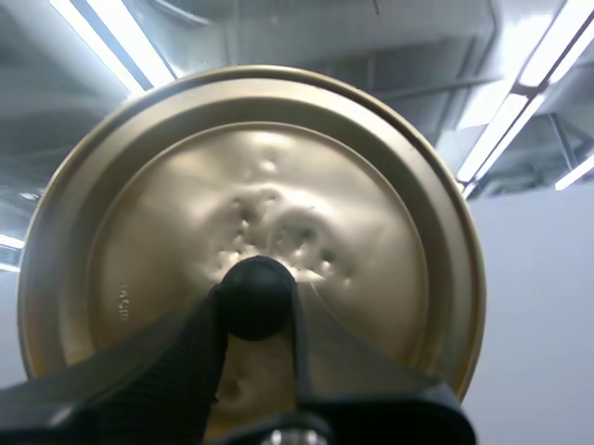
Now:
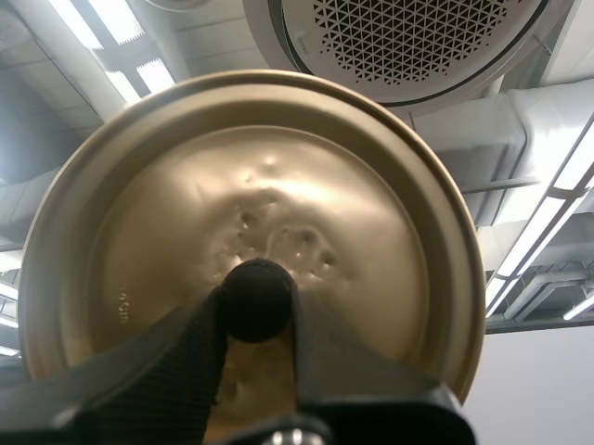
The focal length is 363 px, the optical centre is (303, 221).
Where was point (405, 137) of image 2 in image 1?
moved
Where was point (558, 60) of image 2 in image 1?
out of view
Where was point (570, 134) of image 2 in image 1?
[539, 23]
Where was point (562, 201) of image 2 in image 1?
[525, 100]
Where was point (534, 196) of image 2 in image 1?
[497, 94]
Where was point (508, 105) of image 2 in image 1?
out of view
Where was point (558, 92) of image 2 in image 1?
out of view
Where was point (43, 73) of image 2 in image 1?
out of view
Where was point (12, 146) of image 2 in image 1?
out of view
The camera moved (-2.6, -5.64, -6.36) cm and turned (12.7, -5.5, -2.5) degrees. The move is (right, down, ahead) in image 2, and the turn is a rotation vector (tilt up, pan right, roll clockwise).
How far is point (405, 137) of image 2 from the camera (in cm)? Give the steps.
Match in image 1: it moved, so can't triangulate
Estimated depth: about 14.1 cm
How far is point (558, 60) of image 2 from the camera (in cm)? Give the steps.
Match in image 1: out of view, so can't triangulate
Estimated depth: about 162.1 cm
